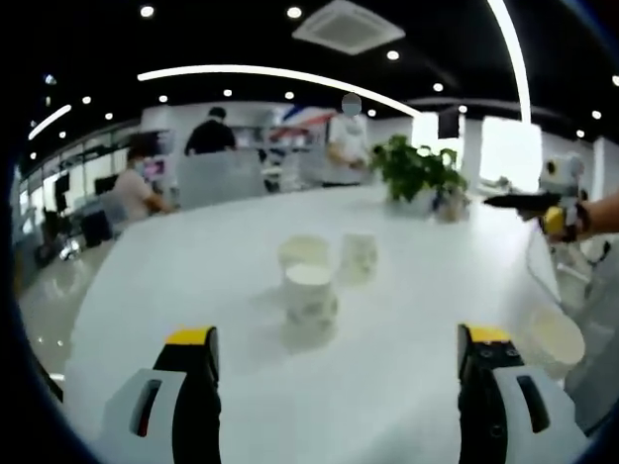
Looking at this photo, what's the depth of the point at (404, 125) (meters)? 5.198 meters.
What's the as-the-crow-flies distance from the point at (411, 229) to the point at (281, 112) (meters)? 5.305 meters.
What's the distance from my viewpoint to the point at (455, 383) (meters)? 0.136 meters.
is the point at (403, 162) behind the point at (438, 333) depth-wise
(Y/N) Y.
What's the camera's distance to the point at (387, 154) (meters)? 0.725 meters.
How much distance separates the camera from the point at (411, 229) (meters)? 0.590 meters.
